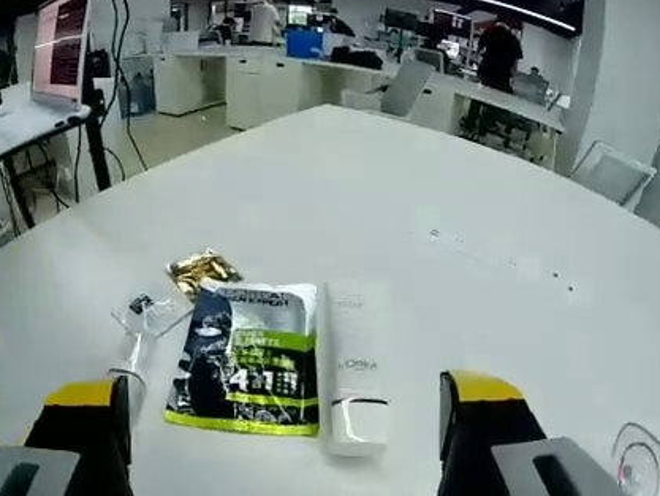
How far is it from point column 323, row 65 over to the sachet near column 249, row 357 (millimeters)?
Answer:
Approximately 2679 millimeters.
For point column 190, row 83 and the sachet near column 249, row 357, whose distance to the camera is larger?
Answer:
Point column 190, row 83.
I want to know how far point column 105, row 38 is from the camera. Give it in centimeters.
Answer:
Approximately 284.0 centimeters.
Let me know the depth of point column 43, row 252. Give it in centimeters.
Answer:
Approximately 32.7 centimeters.
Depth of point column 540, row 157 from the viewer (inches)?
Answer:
Approximately 125.2 inches.
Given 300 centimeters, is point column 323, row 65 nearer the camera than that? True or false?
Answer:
True.
